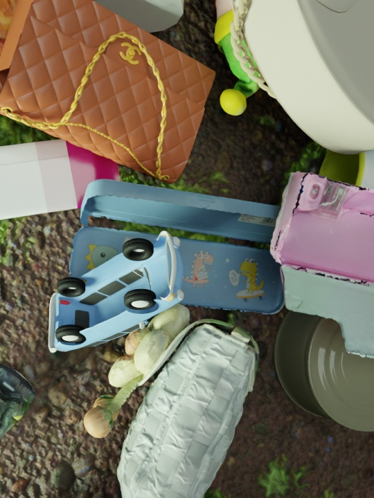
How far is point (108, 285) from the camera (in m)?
0.49
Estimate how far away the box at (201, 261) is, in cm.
57.8
